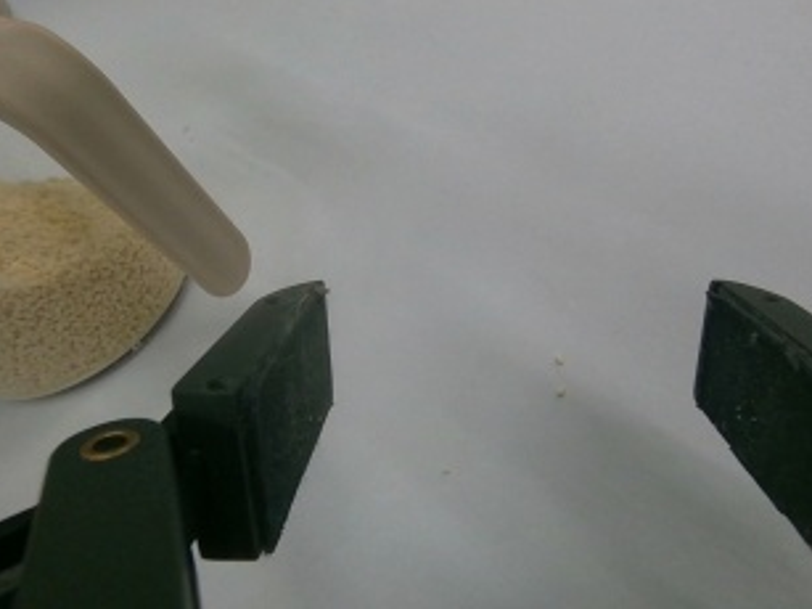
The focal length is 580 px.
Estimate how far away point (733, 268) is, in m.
0.15
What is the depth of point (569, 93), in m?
0.20
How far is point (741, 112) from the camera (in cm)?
18.0
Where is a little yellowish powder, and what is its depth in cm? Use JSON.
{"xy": [43, 287], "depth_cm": 14.4}
